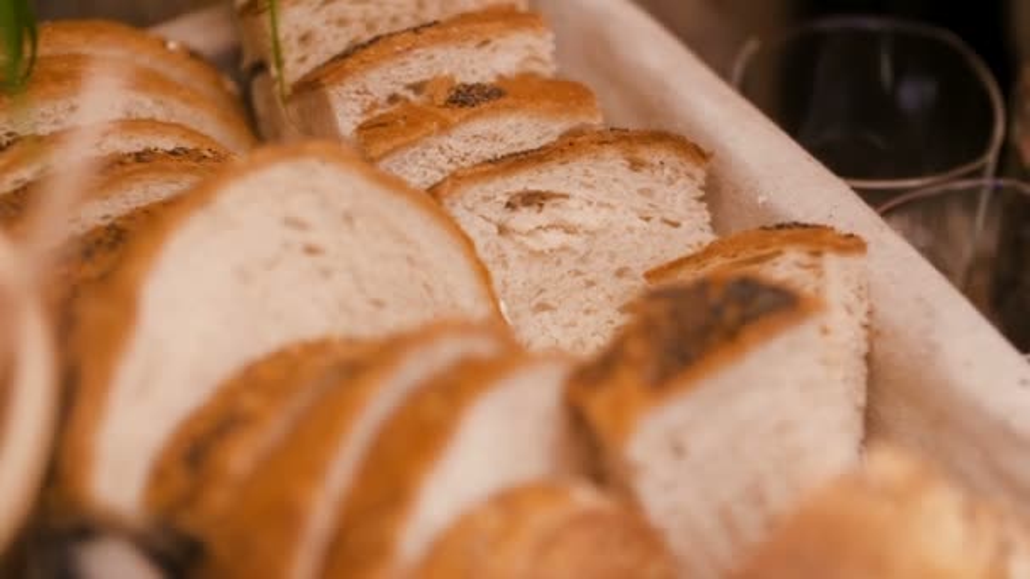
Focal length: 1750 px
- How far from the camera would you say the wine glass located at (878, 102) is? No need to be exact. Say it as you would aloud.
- five hundred two millimetres
